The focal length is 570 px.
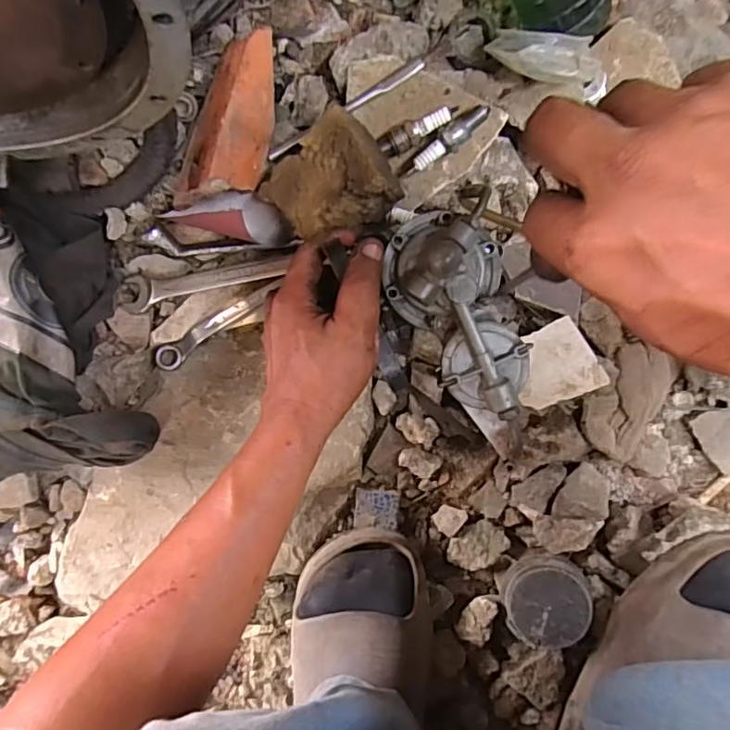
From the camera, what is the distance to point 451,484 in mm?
511

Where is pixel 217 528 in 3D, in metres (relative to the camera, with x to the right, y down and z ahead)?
(-0.079, 0.088, 0.303)

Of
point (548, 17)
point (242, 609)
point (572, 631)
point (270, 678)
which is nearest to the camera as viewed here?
point (242, 609)

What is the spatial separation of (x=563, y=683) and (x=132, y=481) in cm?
42.1

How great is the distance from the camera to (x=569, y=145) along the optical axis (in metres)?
0.188

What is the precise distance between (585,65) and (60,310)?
42.3 centimetres

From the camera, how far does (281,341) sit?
36.5cm

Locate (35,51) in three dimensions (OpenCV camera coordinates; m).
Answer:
(-0.171, -0.163, 0.294)

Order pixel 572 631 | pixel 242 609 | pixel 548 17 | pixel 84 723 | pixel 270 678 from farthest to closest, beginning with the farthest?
pixel 270 678 > pixel 572 631 > pixel 548 17 > pixel 242 609 > pixel 84 723

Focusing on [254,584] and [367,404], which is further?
[367,404]

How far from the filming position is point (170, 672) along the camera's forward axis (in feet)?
0.869

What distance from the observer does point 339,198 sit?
16.03 inches

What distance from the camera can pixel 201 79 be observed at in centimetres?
45.6

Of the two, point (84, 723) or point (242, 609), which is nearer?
point (84, 723)

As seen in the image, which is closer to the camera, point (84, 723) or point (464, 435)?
point (84, 723)

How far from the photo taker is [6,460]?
1.497 feet

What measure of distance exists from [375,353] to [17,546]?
39.9 centimetres

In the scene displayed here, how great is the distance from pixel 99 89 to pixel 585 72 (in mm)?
325

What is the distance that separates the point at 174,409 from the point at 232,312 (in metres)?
0.098

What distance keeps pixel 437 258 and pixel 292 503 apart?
0.543 ft

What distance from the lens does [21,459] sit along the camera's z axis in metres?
0.462

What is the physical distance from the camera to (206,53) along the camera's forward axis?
1.527ft

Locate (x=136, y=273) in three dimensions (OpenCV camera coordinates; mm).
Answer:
(-198, -79, 491)
